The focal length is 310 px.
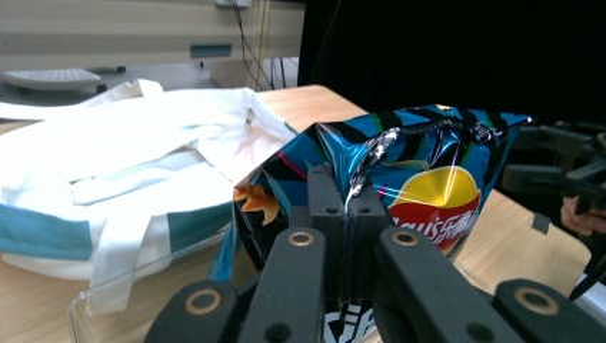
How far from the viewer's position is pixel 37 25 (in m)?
1.08

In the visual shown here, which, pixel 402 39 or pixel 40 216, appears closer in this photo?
pixel 40 216

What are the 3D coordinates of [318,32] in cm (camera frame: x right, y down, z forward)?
(6.9, -66.5, 147.4)

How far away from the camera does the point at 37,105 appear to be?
150.3cm

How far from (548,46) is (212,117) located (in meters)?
1.10

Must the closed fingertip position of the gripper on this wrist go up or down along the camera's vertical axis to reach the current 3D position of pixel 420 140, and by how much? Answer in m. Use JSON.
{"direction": "up", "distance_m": 0.020}

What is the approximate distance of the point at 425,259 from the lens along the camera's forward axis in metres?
0.07

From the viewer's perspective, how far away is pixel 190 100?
39.1 cm

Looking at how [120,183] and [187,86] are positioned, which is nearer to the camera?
[120,183]

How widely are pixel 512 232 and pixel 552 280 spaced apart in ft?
0.25

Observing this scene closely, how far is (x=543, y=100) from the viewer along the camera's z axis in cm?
101.9

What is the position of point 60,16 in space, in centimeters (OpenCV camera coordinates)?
(-86.9, -55.6, 110.2)

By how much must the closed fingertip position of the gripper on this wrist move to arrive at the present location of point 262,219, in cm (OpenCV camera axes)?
(-2.8, 1.4, 2.8)

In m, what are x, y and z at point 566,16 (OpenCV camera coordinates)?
(0.780, -0.461, 0.914)

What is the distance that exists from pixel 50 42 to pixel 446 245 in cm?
148.1

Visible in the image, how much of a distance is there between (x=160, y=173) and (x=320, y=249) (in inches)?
14.12

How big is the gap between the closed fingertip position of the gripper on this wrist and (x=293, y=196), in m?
0.03

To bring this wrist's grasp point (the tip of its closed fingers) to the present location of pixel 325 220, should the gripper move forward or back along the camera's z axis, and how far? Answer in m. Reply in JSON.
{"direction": "back", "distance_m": 0.031}

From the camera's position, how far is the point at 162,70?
2085mm

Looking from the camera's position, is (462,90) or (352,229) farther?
(462,90)

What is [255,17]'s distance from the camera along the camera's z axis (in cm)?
153.1

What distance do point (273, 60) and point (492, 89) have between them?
45.83 inches

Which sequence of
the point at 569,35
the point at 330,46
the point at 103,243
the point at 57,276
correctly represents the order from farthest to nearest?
the point at 330,46
the point at 569,35
the point at 57,276
the point at 103,243

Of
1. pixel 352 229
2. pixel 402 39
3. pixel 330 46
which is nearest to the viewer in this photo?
pixel 352 229

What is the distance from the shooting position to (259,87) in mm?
1785

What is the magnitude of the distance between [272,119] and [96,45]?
1.23m

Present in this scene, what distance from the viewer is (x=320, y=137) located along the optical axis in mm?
127
